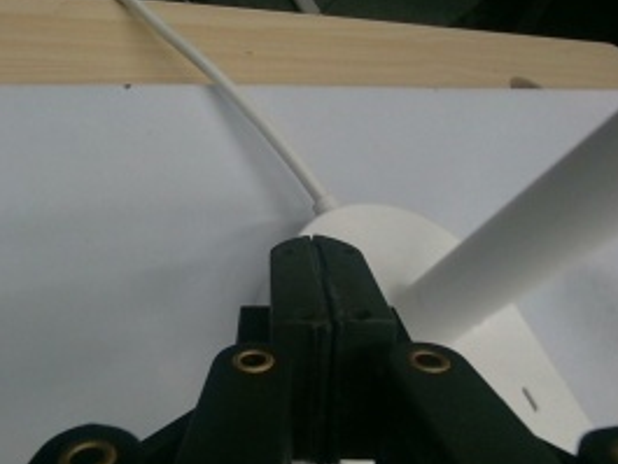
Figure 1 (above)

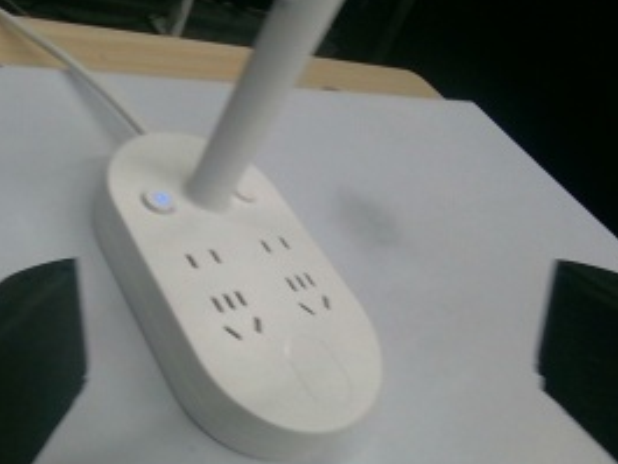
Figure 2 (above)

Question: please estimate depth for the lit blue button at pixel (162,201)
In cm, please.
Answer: 23.2 cm

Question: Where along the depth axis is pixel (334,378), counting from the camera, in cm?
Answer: 21.7 cm

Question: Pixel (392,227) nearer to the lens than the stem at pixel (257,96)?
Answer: No

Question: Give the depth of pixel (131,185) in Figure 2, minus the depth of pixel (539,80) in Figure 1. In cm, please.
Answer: -21.5 cm

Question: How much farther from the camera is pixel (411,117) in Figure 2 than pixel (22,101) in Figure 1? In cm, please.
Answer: 35.9 cm

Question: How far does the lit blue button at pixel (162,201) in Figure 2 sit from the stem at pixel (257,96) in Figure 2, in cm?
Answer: 6.7 cm

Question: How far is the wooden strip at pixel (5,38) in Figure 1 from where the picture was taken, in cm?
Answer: 24.0 cm

